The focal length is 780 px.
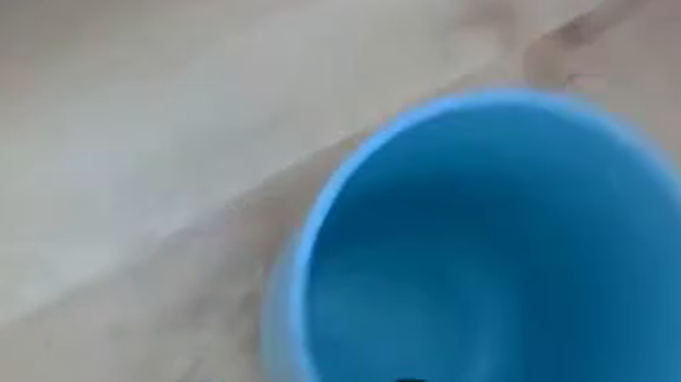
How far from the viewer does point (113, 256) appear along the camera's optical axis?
0.224m

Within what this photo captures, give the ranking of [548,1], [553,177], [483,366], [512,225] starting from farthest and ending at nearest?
[548,1]
[483,366]
[512,225]
[553,177]

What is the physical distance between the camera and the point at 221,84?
0.796ft

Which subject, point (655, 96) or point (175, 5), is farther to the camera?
point (655, 96)

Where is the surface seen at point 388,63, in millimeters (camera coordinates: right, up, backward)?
(14, 40, -256)

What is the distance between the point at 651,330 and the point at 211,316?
0.383 feet

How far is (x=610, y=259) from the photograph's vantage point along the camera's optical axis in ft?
0.609

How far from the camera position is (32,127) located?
227 mm

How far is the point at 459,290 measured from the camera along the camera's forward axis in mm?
238

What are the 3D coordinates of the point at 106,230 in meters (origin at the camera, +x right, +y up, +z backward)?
(-0.070, -0.012, -0.225)

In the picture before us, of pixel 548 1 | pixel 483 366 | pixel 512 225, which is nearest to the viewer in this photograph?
pixel 512 225

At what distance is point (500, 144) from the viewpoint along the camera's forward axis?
0.591 feet

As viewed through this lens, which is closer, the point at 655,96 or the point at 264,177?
the point at 264,177

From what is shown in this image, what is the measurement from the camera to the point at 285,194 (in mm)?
239

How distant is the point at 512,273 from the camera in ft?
0.742

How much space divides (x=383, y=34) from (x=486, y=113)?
0.103 m

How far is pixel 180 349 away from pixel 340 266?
0.177 feet

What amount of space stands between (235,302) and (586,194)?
102 millimetres

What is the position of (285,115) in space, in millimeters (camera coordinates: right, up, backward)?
(-18, 23, -245)

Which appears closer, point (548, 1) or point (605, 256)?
point (605, 256)

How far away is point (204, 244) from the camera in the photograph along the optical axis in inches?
9.07
